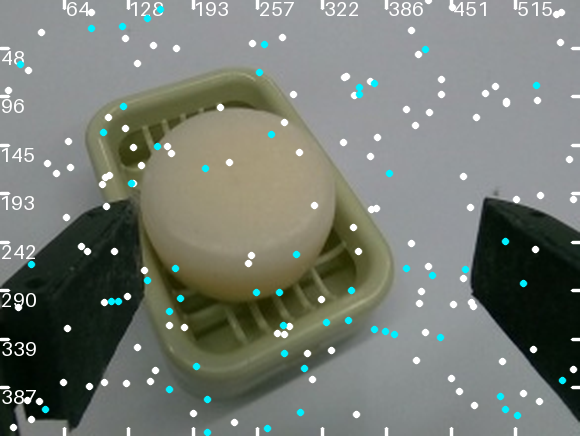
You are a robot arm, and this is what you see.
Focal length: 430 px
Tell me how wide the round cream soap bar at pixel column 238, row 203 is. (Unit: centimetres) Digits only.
6.5
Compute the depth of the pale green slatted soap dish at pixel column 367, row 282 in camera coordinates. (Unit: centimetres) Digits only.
14.6
